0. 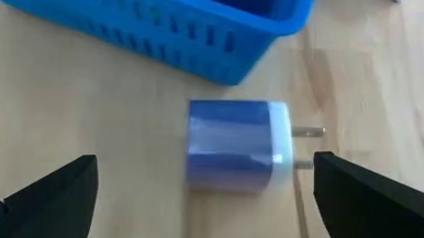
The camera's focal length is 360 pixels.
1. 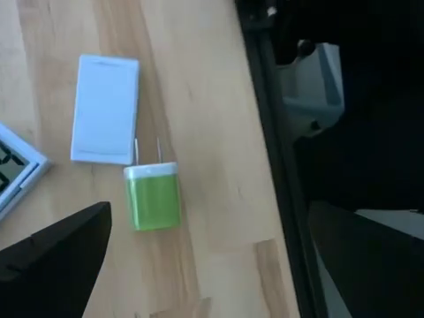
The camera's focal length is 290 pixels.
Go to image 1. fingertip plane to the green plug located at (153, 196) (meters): 0.036
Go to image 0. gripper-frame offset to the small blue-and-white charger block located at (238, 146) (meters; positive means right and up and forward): (0.009, 0.005, 0.009)
